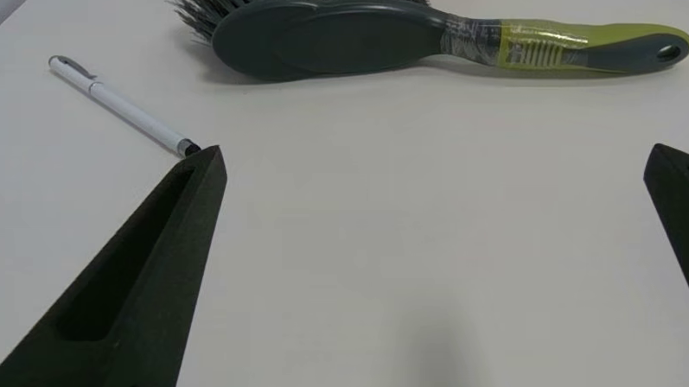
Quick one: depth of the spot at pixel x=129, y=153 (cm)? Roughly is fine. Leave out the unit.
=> 29
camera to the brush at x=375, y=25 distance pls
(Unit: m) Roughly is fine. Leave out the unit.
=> 0.30
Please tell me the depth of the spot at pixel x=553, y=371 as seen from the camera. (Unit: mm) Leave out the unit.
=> 184
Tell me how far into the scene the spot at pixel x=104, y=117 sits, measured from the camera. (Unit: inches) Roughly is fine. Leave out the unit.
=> 12
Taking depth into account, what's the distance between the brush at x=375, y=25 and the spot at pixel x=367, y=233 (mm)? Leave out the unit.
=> 129
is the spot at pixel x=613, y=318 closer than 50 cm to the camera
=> Yes
